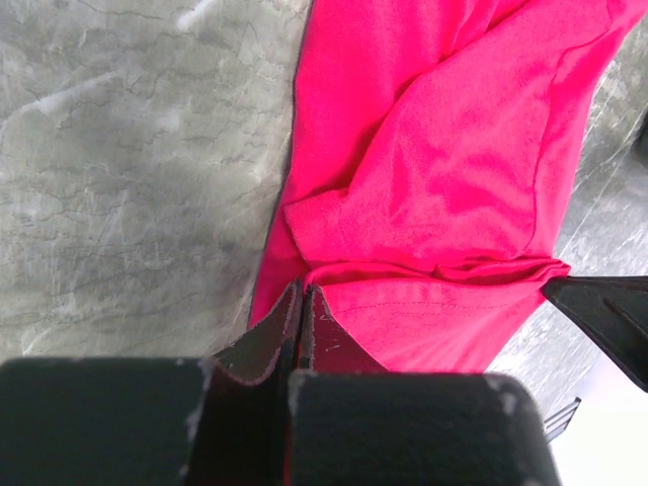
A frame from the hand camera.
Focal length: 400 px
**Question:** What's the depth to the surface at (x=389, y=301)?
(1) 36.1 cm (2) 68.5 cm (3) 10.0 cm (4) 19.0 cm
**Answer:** (4)

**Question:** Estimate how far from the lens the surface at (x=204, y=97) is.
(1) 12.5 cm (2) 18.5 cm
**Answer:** (1)

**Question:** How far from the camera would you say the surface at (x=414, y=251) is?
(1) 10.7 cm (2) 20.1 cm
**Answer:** (2)

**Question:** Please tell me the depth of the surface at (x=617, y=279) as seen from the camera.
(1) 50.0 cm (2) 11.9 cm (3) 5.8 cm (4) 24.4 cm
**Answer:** (4)

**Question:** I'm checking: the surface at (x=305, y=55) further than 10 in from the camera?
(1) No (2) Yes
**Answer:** (1)

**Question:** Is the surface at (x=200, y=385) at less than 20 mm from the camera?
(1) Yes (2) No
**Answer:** (2)

